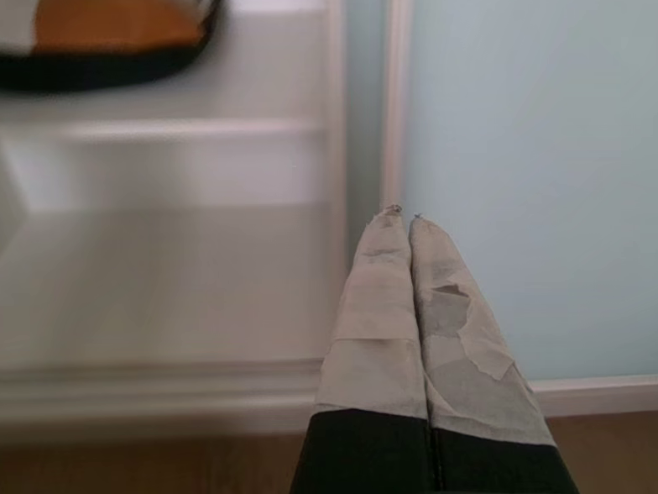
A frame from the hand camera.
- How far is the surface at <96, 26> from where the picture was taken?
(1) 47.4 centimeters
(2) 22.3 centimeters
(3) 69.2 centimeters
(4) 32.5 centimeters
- 3
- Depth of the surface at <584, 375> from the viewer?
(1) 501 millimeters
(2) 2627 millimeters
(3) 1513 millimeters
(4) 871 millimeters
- 4
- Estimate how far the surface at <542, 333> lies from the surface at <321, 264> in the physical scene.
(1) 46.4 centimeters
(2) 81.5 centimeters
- 1
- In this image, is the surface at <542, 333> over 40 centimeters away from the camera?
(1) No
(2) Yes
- 2
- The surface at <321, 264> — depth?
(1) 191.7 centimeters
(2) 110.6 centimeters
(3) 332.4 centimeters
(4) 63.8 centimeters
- 2
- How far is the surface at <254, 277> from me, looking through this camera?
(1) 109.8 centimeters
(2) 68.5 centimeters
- 1
